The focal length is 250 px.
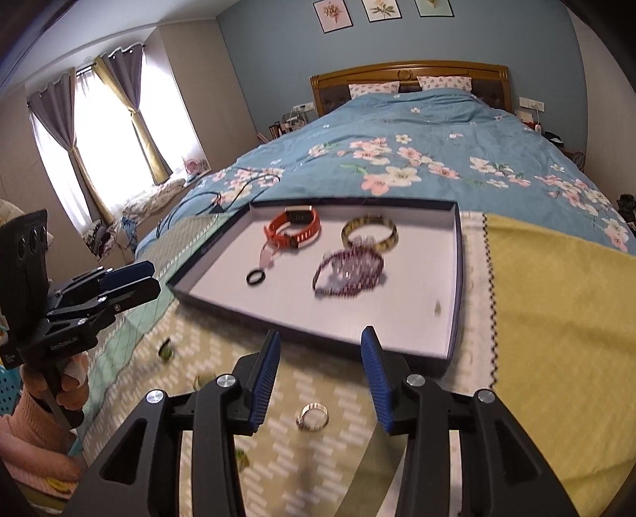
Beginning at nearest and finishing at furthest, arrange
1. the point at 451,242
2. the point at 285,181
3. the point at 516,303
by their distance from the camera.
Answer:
1. the point at 516,303
2. the point at 451,242
3. the point at 285,181

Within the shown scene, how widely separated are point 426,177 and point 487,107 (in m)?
1.428

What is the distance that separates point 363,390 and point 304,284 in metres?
0.120

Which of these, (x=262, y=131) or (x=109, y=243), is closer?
(x=109, y=243)

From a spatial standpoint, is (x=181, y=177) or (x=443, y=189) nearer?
(x=443, y=189)

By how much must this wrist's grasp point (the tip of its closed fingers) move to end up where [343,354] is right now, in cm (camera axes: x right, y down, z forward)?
(1.6, 1.8, 3.5)

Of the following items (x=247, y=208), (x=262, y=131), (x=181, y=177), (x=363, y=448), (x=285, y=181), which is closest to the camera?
(x=363, y=448)

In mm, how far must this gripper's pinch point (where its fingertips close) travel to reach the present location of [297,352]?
63

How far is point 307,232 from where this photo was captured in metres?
0.278

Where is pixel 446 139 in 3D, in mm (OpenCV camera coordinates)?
(490, -525, 745)

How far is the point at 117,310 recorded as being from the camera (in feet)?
0.429

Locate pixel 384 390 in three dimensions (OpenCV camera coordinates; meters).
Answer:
(0.022, 0.039, 0.075)

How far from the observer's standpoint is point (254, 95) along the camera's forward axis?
217.5 centimetres

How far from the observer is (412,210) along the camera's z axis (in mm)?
256

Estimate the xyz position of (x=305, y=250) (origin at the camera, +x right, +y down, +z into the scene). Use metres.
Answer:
(-0.016, -0.029, 0.277)

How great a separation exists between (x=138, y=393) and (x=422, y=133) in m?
1.085

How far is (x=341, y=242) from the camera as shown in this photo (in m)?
0.269

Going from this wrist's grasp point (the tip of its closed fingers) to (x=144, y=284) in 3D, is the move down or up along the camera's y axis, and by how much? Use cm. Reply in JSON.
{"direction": "up", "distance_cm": 3.0}

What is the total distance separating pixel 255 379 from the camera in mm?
81

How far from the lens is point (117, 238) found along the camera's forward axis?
4.828 feet

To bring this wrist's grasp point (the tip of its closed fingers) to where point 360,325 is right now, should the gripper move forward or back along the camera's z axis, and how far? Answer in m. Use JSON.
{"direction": "forward", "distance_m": 0.059}

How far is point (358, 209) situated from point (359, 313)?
0.143 meters

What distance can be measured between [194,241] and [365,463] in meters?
0.403

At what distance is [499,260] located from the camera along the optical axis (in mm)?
191

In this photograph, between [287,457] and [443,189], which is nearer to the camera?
[287,457]

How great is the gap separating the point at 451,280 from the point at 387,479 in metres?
0.165

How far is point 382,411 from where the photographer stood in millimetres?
72
